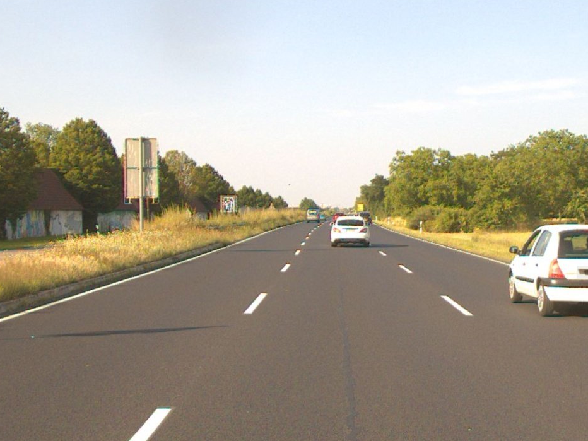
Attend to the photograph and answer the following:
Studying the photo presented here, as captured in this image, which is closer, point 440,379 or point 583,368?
point 440,379

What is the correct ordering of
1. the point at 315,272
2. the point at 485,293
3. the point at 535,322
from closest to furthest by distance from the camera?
1. the point at 535,322
2. the point at 485,293
3. the point at 315,272

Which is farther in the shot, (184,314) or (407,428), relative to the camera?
(184,314)

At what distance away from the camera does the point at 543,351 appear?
38.2ft

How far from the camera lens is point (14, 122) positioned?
80.1 meters

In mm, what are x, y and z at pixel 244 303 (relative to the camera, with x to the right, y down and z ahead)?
(-859, 1393, 17935)

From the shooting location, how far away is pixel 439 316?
15.9 metres

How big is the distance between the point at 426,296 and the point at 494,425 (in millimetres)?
12185

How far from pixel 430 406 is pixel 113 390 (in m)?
2.85

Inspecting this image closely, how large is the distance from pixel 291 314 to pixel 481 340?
401 centimetres

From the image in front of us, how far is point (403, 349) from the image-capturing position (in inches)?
467

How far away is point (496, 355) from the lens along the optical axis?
11370 millimetres

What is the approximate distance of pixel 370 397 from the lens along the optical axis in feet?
28.3

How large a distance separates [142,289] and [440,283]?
6981mm

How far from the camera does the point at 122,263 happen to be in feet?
85.3

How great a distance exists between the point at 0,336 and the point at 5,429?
588cm

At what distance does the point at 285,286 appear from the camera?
22.3m

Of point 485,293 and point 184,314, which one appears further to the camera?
point 485,293

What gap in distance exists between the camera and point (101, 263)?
24.4 m

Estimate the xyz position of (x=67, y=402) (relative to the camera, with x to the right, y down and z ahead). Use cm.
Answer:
(-189, 145, 871)

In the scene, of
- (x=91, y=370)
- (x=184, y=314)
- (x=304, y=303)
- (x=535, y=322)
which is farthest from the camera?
(x=304, y=303)

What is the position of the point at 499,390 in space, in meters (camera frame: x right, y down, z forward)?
(1.83, 1.44, 8.92)

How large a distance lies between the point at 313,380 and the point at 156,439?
2.72 meters
